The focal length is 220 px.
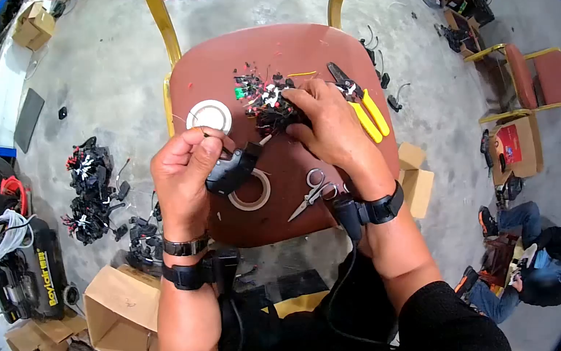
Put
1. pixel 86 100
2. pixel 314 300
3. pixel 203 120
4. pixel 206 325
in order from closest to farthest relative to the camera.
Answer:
1. pixel 206 325
2. pixel 203 120
3. pixel 314 300
4. pixel 86 100

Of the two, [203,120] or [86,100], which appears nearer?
[203,120]

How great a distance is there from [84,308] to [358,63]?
1052mm

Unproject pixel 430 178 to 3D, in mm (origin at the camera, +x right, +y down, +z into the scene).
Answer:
(599, 19, 744)

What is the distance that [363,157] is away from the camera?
11.01 inches

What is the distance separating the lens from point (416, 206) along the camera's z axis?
0.778m

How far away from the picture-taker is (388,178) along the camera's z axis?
28.1 centimetres

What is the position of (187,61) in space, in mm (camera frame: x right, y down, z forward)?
(-161, -200, 329)

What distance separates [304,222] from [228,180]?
0.156 m

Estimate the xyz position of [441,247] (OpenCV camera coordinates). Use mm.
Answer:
(862, 386, 916)

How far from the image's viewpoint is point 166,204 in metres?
0.212

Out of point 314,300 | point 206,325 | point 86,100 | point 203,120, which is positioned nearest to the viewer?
point 206,325

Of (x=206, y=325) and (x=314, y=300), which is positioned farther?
(x=314, y=300)

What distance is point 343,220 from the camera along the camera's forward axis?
1.023 feet

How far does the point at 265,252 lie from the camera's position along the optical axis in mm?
825

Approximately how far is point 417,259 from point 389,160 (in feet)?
0.602

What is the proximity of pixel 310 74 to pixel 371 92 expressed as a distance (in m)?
0.122

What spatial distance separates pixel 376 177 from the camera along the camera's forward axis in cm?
27.7

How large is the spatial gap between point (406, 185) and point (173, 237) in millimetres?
905

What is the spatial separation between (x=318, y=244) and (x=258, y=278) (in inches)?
10.44

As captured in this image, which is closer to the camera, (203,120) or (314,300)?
(203,120)

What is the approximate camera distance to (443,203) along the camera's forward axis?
0.933m

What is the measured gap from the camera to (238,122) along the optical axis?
0.341 metres
